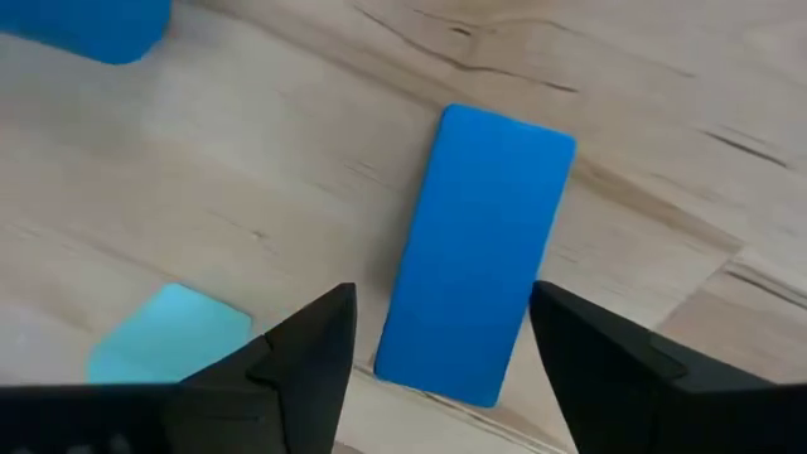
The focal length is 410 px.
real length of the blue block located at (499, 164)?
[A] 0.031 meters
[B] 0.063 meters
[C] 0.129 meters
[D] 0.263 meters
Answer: B
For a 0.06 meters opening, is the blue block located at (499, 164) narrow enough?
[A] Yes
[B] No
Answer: A
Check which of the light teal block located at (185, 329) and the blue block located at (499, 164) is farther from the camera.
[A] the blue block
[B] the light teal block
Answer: B
